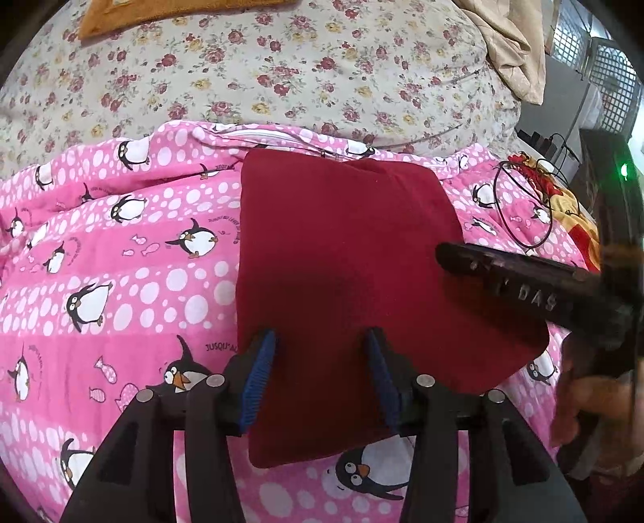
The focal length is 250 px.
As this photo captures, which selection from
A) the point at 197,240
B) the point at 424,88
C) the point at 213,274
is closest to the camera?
the point at 213,274

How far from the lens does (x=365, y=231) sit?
0.167 metres

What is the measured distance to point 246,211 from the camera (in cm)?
17.3

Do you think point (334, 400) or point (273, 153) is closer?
point (334, 400)

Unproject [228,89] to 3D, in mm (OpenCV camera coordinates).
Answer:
(-134, -258, 266)

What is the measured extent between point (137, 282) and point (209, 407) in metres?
0.159

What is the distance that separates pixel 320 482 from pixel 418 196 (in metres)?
0.220

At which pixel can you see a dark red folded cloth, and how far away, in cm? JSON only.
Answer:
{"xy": [346, 249], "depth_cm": 15.5}

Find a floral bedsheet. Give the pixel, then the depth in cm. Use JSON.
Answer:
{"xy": [281, 72], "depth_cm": 28.8}

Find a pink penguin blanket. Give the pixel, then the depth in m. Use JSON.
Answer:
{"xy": [120, 281], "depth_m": 0.158}

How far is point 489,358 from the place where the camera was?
0.127 metres

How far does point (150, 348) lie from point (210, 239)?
0.378ft

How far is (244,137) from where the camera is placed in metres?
0.270

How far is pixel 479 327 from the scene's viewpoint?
13.6 centimetres

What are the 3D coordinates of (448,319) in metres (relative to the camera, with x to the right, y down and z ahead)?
(0.080, 0.031, 0.140)

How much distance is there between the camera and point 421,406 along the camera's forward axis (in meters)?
0.066

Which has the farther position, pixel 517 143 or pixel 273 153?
pixel 517 143

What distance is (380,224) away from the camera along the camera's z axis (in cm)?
17.3

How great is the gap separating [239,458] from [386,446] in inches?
3.17

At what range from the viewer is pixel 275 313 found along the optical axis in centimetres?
13.0
